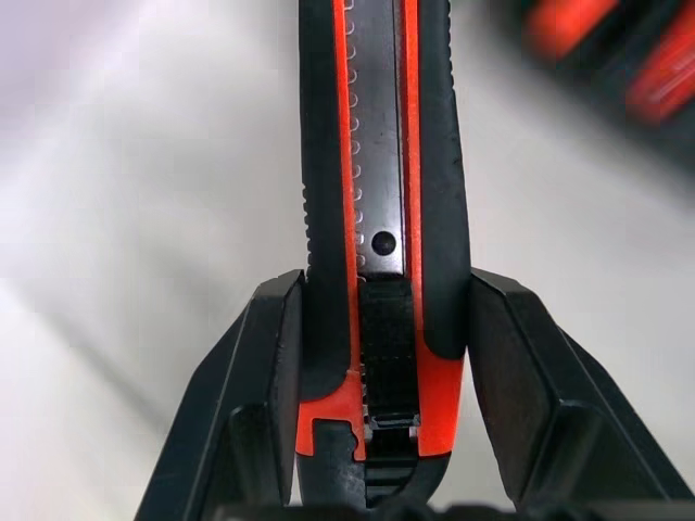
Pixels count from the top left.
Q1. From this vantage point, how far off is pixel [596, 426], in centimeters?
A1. 6.0 cm.

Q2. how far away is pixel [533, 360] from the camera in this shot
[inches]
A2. 2.5 in.

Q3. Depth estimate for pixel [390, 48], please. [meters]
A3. 0.089 m.

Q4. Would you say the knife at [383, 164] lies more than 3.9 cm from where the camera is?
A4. Yes.

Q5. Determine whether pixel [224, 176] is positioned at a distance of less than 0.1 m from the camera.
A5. No.

